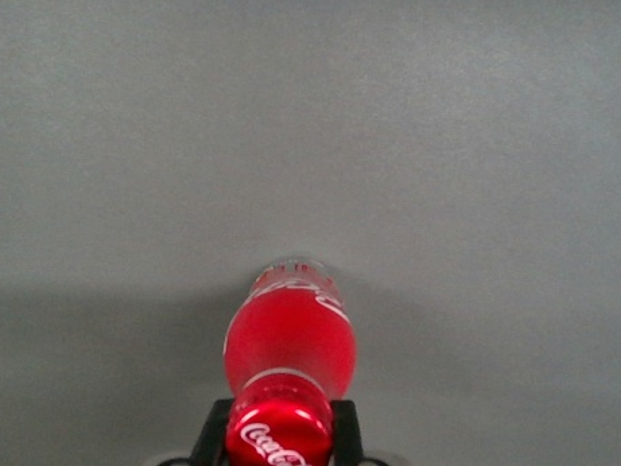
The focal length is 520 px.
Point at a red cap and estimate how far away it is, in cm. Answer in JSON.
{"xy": [279, 431], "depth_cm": 12.2}
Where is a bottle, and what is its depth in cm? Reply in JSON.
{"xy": [291, 338], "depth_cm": 16.8}
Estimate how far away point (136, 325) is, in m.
0.312
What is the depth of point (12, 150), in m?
0.297
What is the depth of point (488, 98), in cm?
29.9
